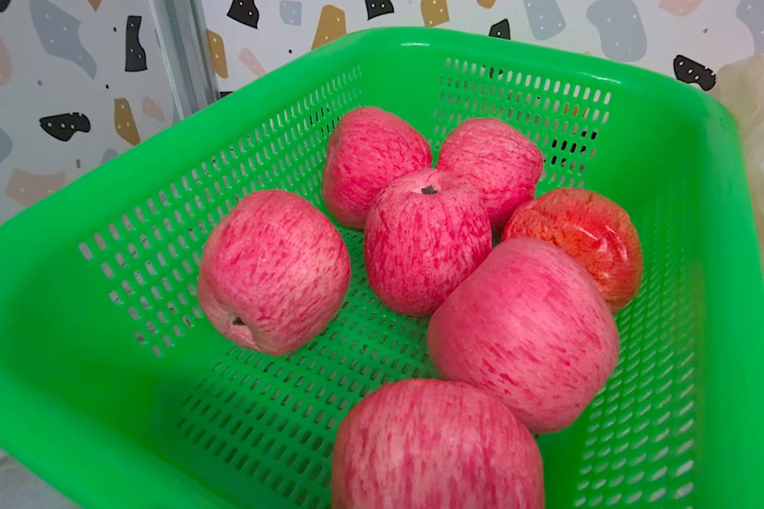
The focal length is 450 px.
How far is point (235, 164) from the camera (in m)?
0.238
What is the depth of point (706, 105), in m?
0.249
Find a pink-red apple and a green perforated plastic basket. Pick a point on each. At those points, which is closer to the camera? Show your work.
Pink-red apple: at (439, 463), depth ≈ 12.4 cm
Green perforated plastic basket: at (177, 430), depth ≈ 21.7 cm
Depths: 12.4 < 21.7
Closer: pink-red apple
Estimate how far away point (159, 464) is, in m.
0.112
